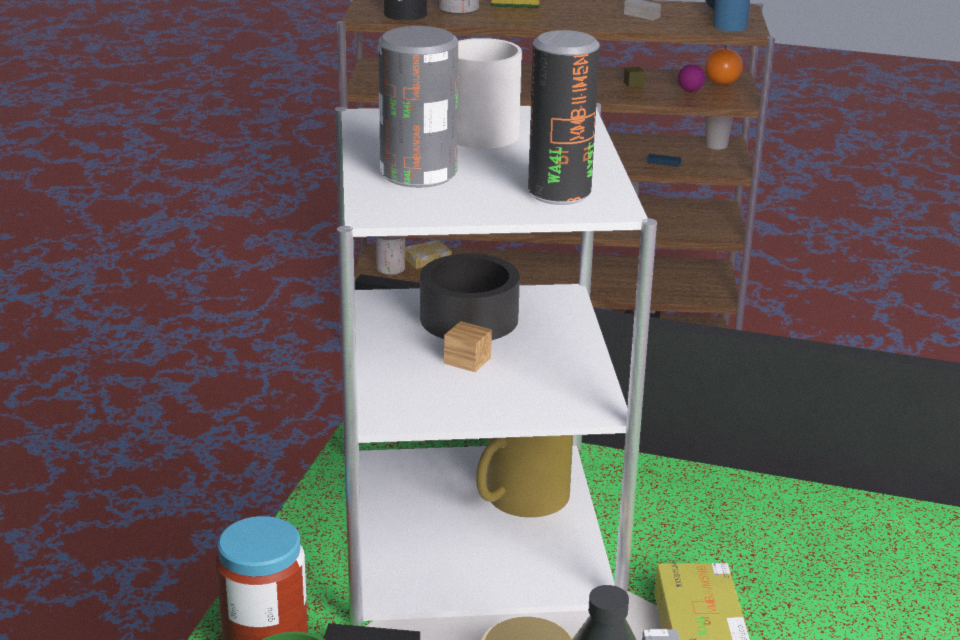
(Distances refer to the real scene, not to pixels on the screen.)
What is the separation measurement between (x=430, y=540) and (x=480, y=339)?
22.9 cm

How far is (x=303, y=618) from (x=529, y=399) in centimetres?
27.8

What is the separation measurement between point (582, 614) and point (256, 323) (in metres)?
2.209

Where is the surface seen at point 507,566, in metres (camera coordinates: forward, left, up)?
(1.423, -0.026, -0.237)

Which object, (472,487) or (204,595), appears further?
(204,595)

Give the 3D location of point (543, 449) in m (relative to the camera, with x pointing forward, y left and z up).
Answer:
(1.457, -0.062, -0.127)

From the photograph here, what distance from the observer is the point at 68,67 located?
5.076m

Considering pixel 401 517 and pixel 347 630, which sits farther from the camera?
pixel 401 517

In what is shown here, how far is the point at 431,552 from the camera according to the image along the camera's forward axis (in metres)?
1.440

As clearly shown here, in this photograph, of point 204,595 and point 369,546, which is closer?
point 369,546

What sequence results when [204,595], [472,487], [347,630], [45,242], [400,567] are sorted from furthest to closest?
[45,242] > [204,595] > [472,487] > [400,567] > [347,630]

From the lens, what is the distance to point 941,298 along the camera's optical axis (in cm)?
364.7

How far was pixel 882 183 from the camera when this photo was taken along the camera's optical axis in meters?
4.286

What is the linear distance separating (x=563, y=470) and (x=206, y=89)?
3.672 m

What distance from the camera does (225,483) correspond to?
9.499 feet

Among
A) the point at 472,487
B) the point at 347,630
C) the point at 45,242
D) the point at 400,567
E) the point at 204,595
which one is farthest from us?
the point at 45,242

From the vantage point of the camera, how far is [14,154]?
437.4cm

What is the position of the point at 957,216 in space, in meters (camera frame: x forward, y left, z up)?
(4.087, -1.317, 0.285)

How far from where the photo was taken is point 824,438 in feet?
5.204

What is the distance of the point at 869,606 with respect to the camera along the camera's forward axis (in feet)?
4.561

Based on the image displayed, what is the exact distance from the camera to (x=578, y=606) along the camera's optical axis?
1.374 metres

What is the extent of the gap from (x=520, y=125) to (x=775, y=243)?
8.656 feet

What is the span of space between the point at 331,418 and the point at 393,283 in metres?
1.486
